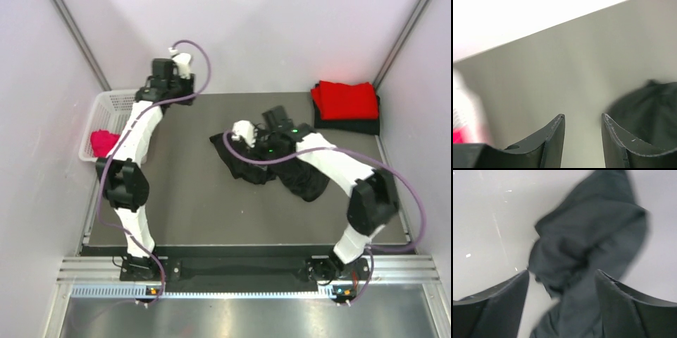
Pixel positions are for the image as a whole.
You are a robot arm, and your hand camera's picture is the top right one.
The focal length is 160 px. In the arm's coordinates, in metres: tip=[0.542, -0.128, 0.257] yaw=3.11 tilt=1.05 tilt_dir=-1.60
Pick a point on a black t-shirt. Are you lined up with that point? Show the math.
Black t-shirt: pixel (668, 109)
Where the gripper would land, going straight down: (582, 122)
Error right in the image ≈ 0.197 m
Error up in the image ≈ 0.030 m
Image right, in the arm's axes = (cos(yaw), sin(yaw)) = (cos(3.11), sin(3.11)) = (-1.000, 0.032)
Image up, in the arm's axes = (-sin(yaw), cos(yaw)) = (-0.032, -1.000)
Move = error right · image right + error up · image up = 0.197 · (-1.000, 0.032) + 0.030 · (-0.032, -1.000) = (-0.198, -0.024) m
Target = tip + move = (0.542, -0.128) + (-0.198, -0.024) = (0.344, -0.152) m
Length of the move = √((-0.198)² + (-0.024)²) = 0.199 m
Lined up (within 0.02 m)? 0.199 ≥ 0.02, so no
